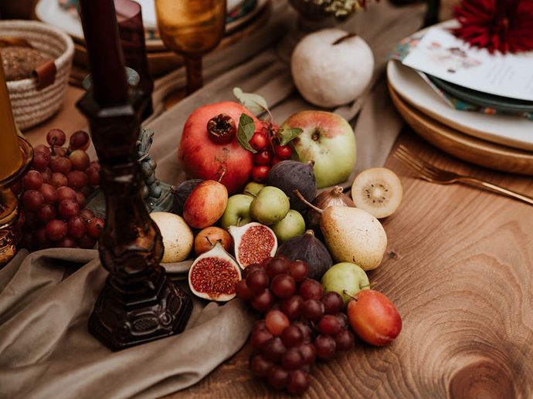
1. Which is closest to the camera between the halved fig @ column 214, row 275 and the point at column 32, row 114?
halved fig @ column 214, row 275
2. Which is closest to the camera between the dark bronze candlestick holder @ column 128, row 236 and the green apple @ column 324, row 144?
dark bronze candlestick holder
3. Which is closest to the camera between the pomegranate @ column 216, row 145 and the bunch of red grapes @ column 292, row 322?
bunch of red grapes
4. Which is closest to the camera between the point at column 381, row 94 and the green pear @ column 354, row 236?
green pear @ column 354, row 236
